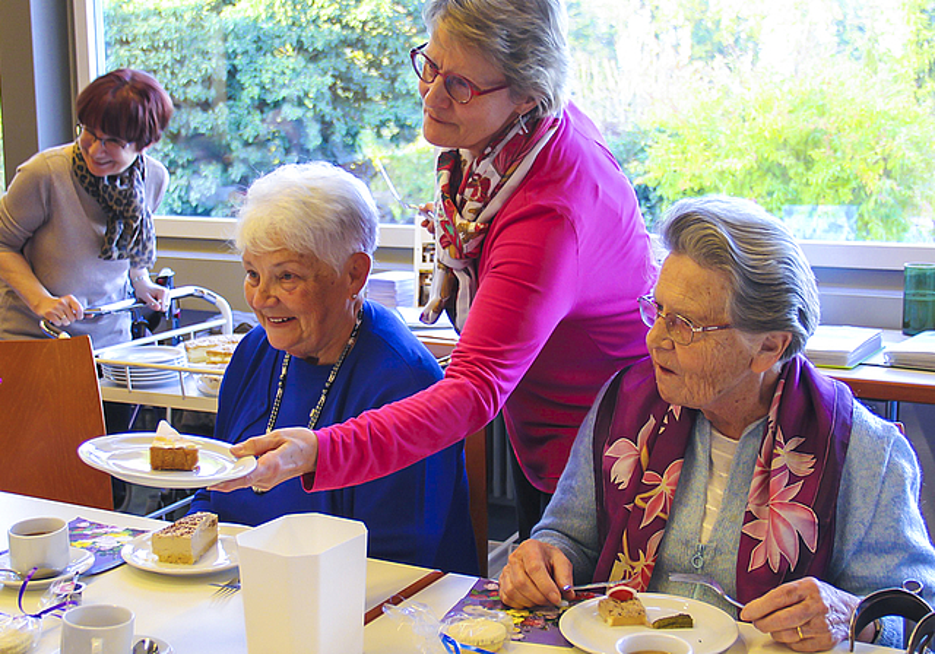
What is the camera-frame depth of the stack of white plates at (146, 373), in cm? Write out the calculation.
Opposite edges: (102, 364), (184, 364)
Actual size across the line of sight ≈ 25.3 cm
Size in the image = 184 - 102 = 82 px
Focal length ≈ 890 px
Depth = focal length × actual size / size in the image = 890 × 25.3 / 82 = 274.6 cm
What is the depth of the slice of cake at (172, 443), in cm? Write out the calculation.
Opposite edges: (165, 420), (165, 471)
Actual size across the line of sight ≈ 7.8 cm
Size in the image = 471 - 420 = 51 px
Depth = focal length × actual size / size in the image = 890 × 7.8 / 51 = 136.1 cm
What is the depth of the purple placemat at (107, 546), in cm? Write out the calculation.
Opposite edges: (69, 532), (146, 532)
Actual size across the line of sight ≈ 12.7 cm
Size in the image = 146 - 69 = 77 px
Depth = focal length × actual size / size in the image = 890 × 12.7 / 77 = 146.8 cm
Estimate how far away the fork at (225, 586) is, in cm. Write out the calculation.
Opposite edges: (211, 586), (239, 578)
Actual size across the line of sight ≈ 4.2 cm
Size in the image = √((239 - 211)² + (586 - 578)²) = 29 px
Depth = focal length × actual size / size in the image = 890 × 4.2 / 29 = 128.9 cm
